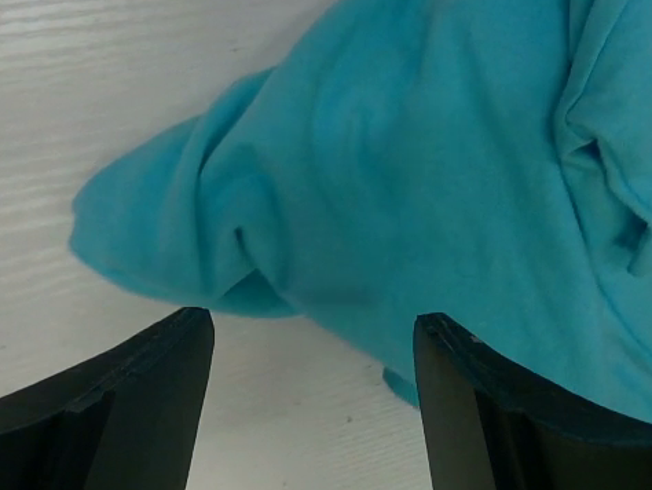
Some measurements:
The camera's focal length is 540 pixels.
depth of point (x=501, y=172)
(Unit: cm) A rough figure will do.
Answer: 17 cm
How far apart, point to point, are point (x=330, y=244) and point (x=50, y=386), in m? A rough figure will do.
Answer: 0.11 m
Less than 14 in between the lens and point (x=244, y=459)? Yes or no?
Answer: yes
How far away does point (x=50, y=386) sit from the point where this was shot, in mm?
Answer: 89 mm
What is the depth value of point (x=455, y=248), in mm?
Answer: 181 mm
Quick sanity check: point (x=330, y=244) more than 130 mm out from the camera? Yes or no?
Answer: yes
